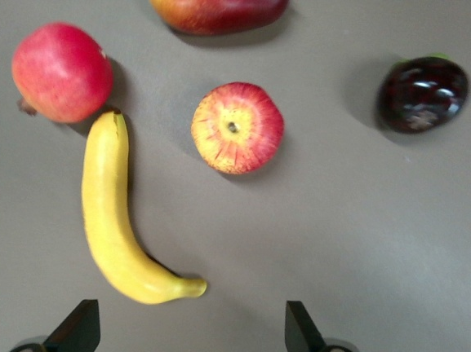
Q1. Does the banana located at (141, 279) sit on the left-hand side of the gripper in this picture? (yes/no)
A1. Yes.

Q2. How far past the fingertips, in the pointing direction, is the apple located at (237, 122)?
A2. 3.3in.

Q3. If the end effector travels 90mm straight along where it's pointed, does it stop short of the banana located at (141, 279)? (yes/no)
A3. Yes.

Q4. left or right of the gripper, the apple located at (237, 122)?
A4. Right.

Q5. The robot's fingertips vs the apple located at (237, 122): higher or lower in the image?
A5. Lower.

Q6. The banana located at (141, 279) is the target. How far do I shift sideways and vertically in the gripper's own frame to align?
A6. Left: 2.1in / down: 0.8in.

